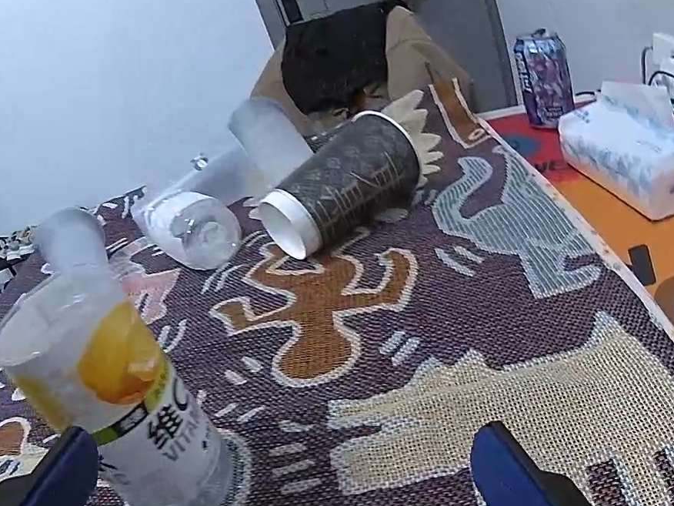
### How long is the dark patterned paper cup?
15.5cm.

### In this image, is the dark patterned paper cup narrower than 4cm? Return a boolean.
False

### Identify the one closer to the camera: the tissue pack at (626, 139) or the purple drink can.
The tissue pack.

